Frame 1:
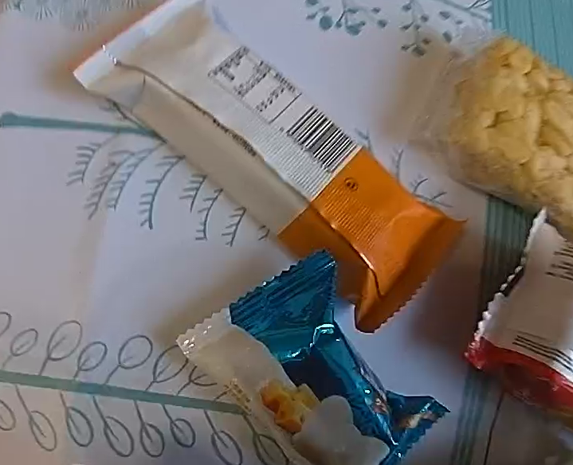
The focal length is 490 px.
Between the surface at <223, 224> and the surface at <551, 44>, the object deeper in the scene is the surface at <551, 44>.
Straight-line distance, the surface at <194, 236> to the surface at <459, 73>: 0.120 metres.
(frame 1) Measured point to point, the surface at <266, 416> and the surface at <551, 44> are 0.233 metres apart.
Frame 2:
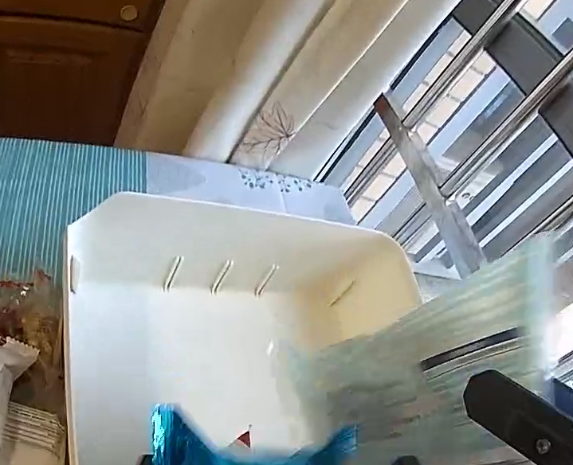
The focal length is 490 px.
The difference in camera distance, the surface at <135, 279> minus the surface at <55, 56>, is -0.477 metres.
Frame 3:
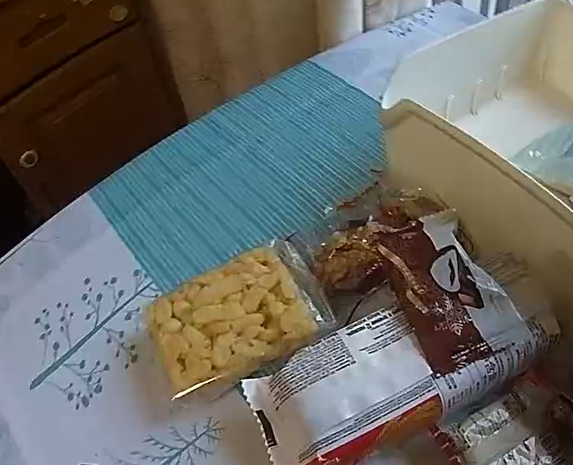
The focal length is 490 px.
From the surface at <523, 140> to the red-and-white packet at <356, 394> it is 0.267 metres.
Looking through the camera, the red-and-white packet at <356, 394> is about 0.214 metres away.
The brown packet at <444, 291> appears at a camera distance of 0.232 metres.
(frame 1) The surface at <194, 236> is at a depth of 0.157 metres.
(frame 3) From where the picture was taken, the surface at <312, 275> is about 0.266 metres away.
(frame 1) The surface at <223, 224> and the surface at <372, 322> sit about 0.057 metres from each other.
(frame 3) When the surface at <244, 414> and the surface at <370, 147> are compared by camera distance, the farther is the surface at <370, 147>.
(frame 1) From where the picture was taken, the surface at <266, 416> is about 0.136 metres away.
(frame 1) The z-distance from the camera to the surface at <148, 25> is 0.150 metres.
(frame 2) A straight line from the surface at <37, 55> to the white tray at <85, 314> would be 0.712 metres long.
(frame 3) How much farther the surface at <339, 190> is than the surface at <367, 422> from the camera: 0.139 metres.
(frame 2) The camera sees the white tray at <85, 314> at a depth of 0.313 metres.
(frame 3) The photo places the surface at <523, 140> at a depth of 0.363 metres.
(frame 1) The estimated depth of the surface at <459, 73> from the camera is 0.180 metres.
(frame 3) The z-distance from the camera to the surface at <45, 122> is 0.801 metres.
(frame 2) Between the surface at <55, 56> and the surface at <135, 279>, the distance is 0.689 metres.
